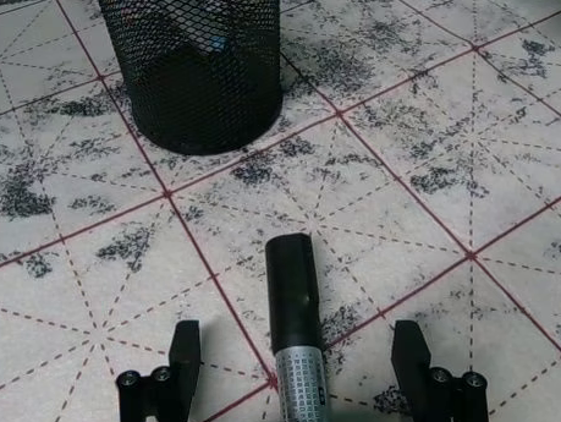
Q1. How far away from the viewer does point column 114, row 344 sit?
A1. Approximately 7.5in

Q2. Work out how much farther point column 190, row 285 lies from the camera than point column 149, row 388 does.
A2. Approximately 2.4in

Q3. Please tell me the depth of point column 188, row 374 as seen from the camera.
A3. Approximately 5.9in

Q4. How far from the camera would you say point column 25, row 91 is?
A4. Approximately 10.5in

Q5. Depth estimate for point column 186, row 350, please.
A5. Approximately 6.0in

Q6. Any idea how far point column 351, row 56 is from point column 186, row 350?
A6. Approximately 8.0in

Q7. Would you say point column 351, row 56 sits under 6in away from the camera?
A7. No

